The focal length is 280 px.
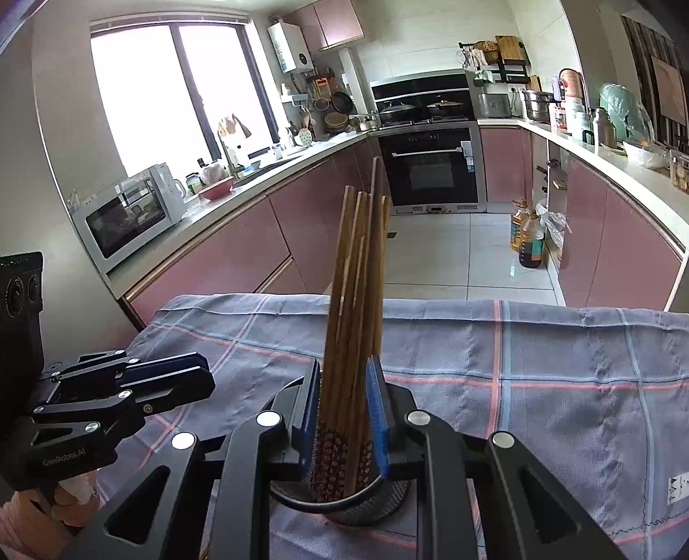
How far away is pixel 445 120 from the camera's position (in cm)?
186.6

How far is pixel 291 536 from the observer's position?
0.148m

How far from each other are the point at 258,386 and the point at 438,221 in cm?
219.6

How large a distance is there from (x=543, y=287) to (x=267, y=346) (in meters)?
1.525

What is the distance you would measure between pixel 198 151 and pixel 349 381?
1.897m

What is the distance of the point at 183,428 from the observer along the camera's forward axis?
0.259 meters

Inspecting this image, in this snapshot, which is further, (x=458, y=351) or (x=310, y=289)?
(x=310, y=289)

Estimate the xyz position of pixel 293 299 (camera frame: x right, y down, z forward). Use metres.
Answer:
(-0.074, 0.028, 0.404)

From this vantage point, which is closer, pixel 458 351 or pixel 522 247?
pixel 458 351

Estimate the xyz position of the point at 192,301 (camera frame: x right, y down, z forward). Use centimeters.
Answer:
(-30.3, 4.0, 49.8)

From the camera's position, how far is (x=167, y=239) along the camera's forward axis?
0.756m

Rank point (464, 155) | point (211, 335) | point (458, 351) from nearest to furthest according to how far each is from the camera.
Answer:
point (458, 351), point (211, 335), point (464, 155)

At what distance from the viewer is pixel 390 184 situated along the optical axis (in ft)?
7.666

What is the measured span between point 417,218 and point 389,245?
49.8 centimetres

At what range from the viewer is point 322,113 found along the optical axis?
242.1 centimetres

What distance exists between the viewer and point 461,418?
7.89 inches

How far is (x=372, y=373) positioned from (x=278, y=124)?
2.528 m

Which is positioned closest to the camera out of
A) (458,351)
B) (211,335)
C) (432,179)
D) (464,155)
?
(458,351)

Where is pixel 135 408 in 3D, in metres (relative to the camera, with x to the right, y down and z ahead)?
(-0.101, 0.060, 0.096)

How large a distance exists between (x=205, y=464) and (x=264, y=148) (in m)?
2.278

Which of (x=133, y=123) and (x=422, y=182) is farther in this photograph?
(x=422, y=182)

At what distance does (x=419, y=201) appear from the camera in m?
2.339

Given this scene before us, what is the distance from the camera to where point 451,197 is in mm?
2189
